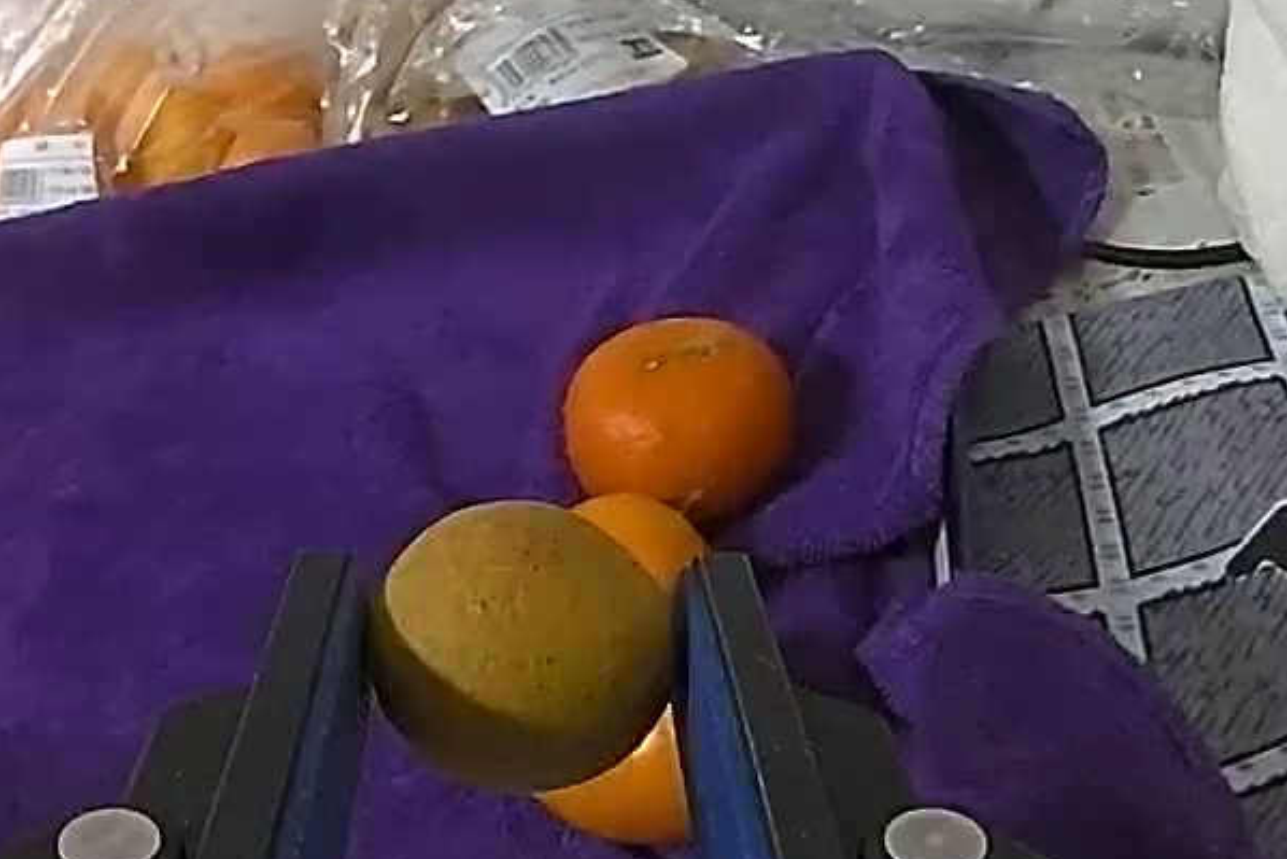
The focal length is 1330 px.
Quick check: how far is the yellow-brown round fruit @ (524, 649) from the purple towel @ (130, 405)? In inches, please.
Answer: 9.9 inches.
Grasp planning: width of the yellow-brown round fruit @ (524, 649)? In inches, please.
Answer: 1.0 inches.
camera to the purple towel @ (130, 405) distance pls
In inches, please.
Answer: 13.2 inches.
